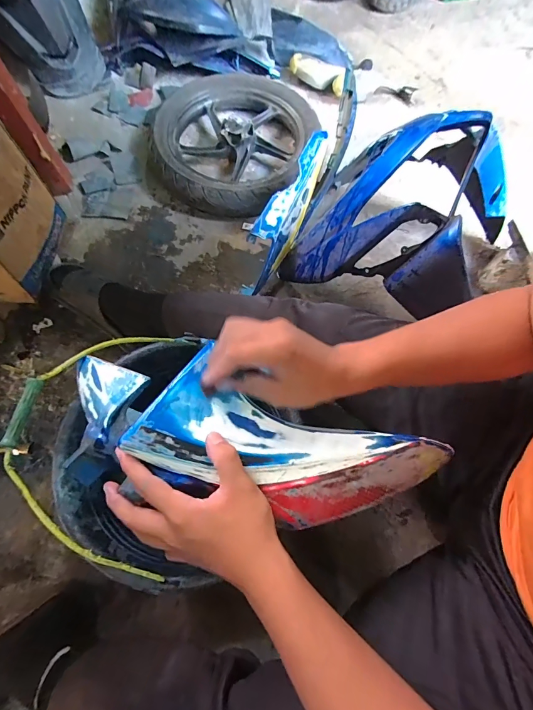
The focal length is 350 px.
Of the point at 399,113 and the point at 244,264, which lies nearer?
the point at 244,264

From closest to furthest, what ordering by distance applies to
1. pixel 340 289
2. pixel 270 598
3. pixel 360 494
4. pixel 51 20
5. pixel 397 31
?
1. pixel 270 598
2. pixel 360 494
3. pixel 340 289
4. pixel 51 20
5. pixel 397 31

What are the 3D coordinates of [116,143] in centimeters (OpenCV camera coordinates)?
(-43.7, -61.9, 105.3)

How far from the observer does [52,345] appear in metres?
0.804

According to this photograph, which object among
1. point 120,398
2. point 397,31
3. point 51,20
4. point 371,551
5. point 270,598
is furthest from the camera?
point 397,31

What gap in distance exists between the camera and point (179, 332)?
646mm

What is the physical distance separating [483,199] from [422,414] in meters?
0.652

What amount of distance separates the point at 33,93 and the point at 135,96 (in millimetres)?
277

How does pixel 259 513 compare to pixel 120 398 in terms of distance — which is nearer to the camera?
pixel 259 513

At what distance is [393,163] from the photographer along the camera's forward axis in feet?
2.039

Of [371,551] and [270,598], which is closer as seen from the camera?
[270,598]

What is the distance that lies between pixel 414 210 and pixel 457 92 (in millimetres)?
938

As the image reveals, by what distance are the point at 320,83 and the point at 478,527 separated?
1.361 metres

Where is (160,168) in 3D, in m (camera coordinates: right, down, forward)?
(-0.287, -0.507, 0.975)

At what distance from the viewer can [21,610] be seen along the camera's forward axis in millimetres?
593

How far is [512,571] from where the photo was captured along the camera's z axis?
365 mm

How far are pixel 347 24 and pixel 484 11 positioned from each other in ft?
1.611

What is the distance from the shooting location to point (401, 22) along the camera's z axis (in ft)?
4.345

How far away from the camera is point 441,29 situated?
4.148 ft

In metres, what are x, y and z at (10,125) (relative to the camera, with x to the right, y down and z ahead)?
(-0.499, -0.448, 0.708)

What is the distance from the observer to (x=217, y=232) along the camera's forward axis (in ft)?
3.094

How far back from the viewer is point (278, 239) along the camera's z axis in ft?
2.606

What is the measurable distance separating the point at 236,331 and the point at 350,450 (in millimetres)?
163
